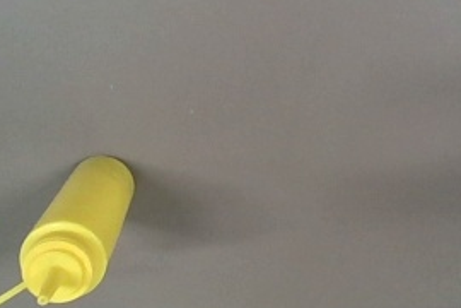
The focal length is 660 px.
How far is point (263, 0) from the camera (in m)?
0.484
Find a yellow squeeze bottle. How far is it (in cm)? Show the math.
Pixel: (67, 248)
Edge pixels: (24, 243), (85, 293)
Span in the image = √((85 − 24)² + (293 − 243)²) = 79 px
Physical span ≈ 4.4 cm
Distance from the camera = focal length × physical span / span in the image = 660 × 4.4 / 79 = 36.8 cm
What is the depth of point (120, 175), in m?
0.481
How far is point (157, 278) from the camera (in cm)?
52.6
